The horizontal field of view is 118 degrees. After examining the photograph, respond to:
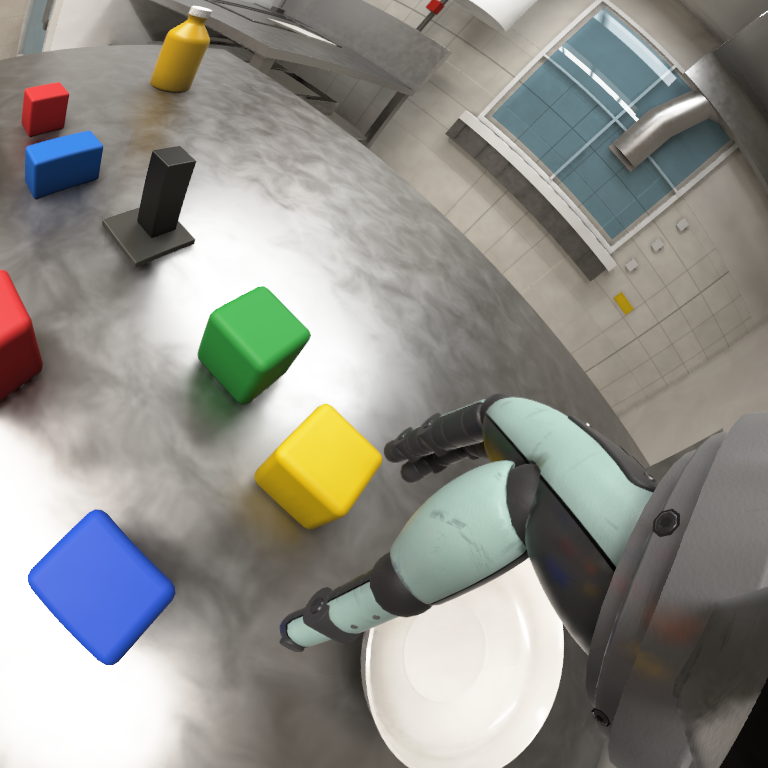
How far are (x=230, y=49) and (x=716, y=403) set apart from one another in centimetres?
470.9

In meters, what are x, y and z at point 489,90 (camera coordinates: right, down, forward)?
(0.863, -2.400, 2.300)

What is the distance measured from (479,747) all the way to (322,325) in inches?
18.13

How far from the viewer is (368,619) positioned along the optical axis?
0.086m

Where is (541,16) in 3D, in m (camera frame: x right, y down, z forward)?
(1.243, -2.901, 1.715)

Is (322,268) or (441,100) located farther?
(441,100)

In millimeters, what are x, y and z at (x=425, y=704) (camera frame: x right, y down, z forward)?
(36, 275, 235)

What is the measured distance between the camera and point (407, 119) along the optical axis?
2730 mm

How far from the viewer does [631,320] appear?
2.784 metres

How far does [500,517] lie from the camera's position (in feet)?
0.229

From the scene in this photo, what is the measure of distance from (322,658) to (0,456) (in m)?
0.282

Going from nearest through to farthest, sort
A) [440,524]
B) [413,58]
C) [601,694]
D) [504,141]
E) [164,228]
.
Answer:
1. [601,694]
2. [440,524]
3. [164,228]
4. [413,58]
5. [504,141]

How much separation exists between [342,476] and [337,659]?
0.152 m

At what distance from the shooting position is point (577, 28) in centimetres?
165.6

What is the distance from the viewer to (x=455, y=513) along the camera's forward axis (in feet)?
0.245

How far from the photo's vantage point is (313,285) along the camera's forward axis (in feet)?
1.416

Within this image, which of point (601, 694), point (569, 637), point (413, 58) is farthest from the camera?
point (413, 58)

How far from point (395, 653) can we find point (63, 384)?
0.341 m

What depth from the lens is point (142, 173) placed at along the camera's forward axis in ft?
1.166

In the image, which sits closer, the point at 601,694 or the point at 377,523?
the point at 601,694

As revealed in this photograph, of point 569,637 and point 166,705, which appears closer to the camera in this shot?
point 166,705

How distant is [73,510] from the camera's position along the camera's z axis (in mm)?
181

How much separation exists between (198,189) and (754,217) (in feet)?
12.128
